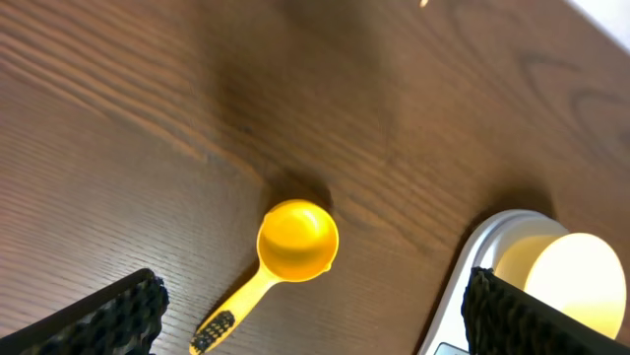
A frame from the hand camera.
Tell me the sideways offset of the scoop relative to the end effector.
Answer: left 0.016 meters
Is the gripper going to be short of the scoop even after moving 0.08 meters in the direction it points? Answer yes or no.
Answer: yes
